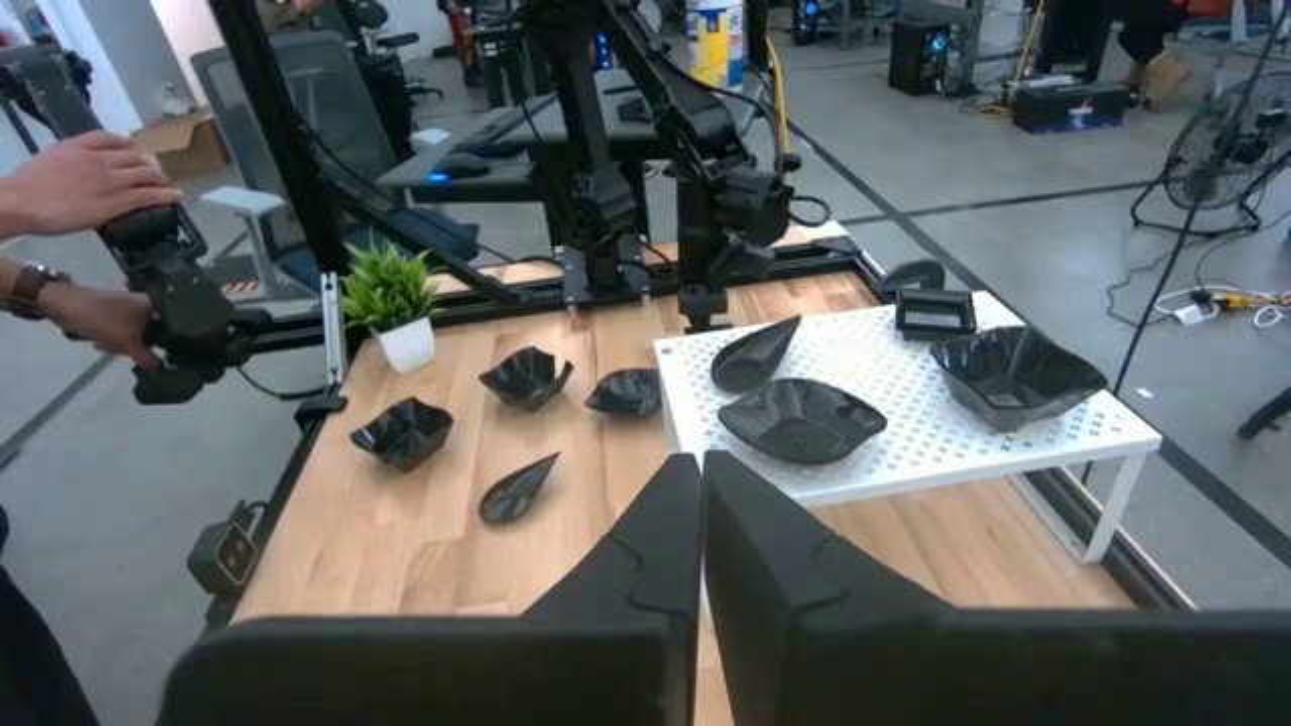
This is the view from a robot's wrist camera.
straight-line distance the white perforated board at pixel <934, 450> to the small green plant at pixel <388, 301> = 24.6 in
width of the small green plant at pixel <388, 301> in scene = 4.1 in
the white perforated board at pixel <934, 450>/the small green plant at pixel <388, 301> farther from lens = the small green plant
